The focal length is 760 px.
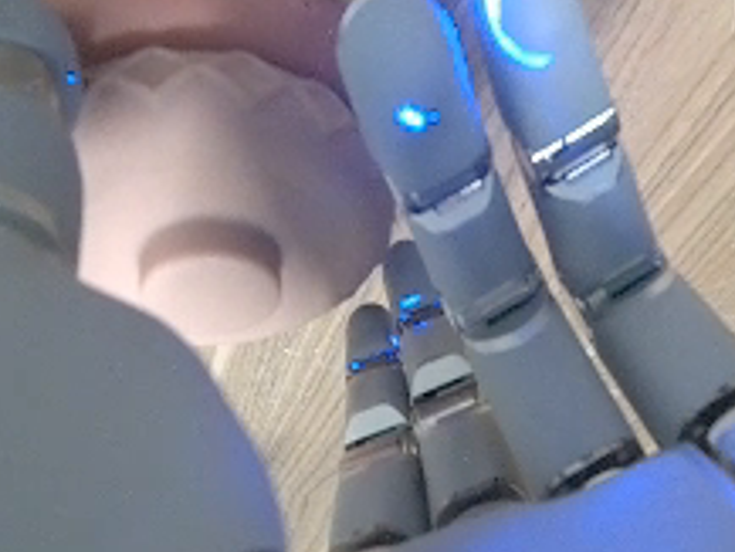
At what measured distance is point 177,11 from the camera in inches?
5.19

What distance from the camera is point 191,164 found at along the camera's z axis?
0.433 feet

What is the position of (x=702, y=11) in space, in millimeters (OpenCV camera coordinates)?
(88, -62, 191)

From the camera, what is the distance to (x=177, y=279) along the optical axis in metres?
0.139

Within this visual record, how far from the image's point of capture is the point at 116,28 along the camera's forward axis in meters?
0.131

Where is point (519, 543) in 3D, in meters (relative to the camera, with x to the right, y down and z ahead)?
(0.015, 0.025, 0.072)

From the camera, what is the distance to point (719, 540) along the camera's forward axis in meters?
0.066

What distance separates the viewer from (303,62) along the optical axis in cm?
13.9

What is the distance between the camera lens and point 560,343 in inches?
4.31

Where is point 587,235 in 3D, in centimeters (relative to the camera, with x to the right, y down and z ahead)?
(3.4, -0.5, 11.1)

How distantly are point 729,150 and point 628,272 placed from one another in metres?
0.152

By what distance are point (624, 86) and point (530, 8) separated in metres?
0.123

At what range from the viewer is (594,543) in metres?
0.070

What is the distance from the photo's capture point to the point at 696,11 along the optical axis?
19.1cm
